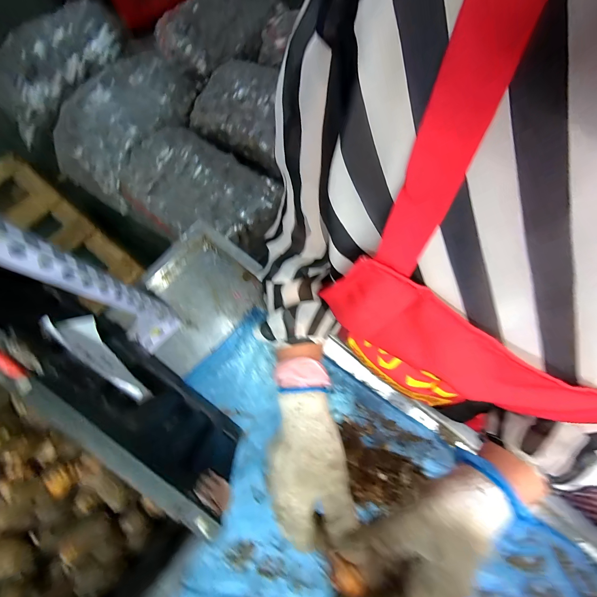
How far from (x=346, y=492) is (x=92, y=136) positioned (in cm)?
122.9

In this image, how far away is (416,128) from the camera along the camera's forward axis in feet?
0.412

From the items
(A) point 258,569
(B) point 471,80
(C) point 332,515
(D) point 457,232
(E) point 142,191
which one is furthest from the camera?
(E) point 142,191

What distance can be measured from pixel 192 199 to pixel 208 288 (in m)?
0.557

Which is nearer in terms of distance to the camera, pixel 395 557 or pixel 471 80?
pixel 471 80

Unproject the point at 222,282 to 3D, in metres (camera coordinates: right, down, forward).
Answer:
(-0.133, -0.027, 0.475)

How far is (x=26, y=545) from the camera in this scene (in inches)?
12.24

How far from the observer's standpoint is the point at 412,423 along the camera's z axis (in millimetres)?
425

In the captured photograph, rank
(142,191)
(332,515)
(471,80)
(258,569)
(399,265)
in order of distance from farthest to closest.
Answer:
1. (142,191)
2. (258,569)
3. (332,515)
4. (399,265)
5. (471,80)

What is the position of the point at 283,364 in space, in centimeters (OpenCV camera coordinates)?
(-1.6, 7.0, 28.8)

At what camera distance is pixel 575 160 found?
0.116 meters

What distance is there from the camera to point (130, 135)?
0.937m

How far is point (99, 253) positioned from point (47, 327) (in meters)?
1.059

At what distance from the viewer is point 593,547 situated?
1.282ft

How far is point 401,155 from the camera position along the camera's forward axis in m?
0.135

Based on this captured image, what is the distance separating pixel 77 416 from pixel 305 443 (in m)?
0.184

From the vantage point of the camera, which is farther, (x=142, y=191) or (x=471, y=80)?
(x=142, y=191)

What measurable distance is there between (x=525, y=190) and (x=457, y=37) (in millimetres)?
73

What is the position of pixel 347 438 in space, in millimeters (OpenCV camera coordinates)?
(74, 212, 410)

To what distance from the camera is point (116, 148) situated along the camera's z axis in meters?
0.953

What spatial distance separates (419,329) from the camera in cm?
21.0

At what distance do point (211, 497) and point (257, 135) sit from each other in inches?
41.10
